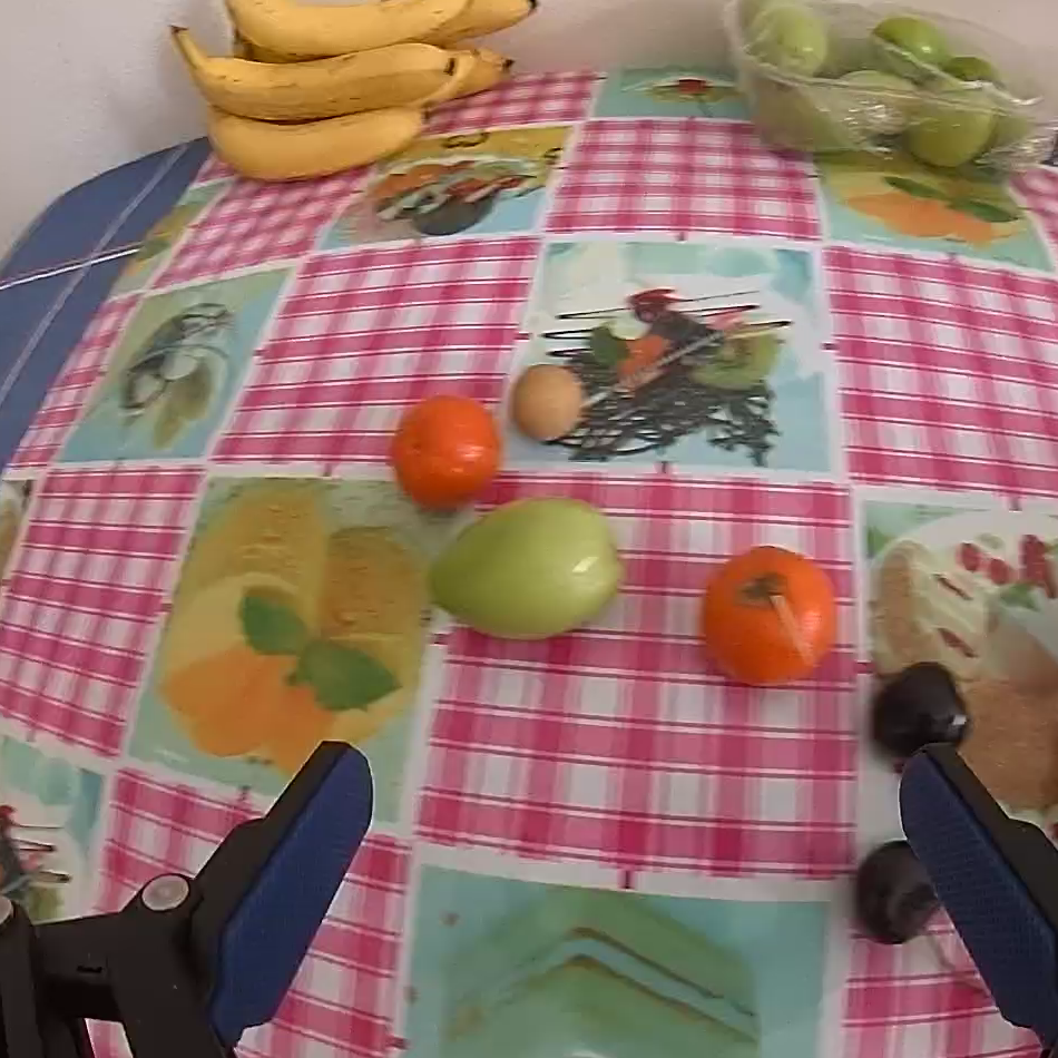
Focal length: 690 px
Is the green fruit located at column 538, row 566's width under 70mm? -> yes
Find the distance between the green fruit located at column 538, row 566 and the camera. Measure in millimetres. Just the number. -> 178
